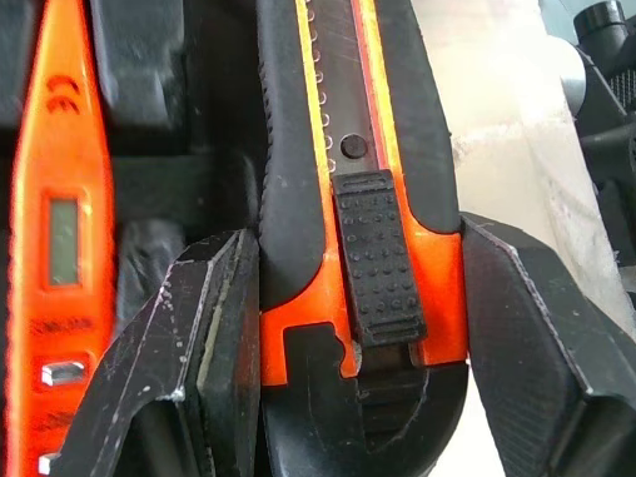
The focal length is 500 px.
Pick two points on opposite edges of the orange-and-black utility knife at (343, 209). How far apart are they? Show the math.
Actual size ≈ 3.9 cm
Opposite edges: (262, 211), (458, 207)
Size in the image = sqrt((458 - 262)^2 + (211 - 207)^2) = 196 px
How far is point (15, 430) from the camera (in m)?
0.077
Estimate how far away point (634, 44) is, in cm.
40.4
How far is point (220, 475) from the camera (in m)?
0.063
